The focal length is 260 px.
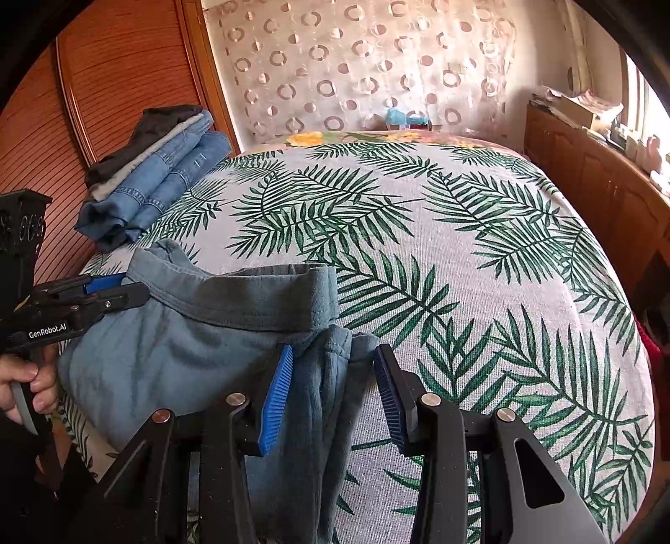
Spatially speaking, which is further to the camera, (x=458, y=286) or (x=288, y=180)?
(x=288, y=180)

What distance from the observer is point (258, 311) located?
0.520 feet

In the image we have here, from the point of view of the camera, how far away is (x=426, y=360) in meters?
0.142

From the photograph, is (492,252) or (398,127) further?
(398,127)

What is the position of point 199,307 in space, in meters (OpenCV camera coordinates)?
(-0.091, 0.007, 0.172)

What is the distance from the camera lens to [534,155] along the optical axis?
125.3 centimetres

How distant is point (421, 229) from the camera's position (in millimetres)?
216

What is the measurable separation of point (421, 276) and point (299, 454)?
0.137 m

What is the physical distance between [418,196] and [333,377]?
20.5 cm

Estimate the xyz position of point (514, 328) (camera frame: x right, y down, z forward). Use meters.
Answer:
(0.114, 0.020, 0.144)

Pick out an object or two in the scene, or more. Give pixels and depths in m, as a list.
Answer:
- palm-leaf bedspread [461, 251]: 0.193 m

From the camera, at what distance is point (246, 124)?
1.722m

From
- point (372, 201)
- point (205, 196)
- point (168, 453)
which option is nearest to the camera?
point (168, 453)

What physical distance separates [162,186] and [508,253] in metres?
0.457

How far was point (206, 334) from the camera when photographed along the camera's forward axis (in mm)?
161

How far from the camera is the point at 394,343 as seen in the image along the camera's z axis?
15.2cm

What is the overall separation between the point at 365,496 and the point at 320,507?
2.1cm

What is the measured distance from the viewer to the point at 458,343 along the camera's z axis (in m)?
0.145
